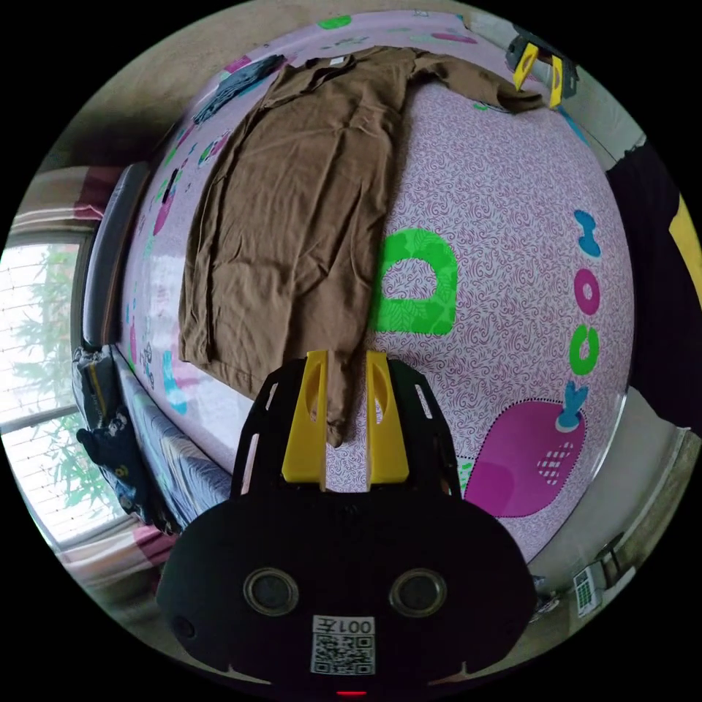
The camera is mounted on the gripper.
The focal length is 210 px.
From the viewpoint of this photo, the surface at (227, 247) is 0.239 meters away.
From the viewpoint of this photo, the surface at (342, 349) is 0.192 meters away.
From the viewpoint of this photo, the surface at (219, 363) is 0.266 meters away.
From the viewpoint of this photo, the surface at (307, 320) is 0.206 meters away.
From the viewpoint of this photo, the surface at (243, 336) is 0.240 meters away.
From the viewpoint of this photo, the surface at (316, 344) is 0.204 meters away.
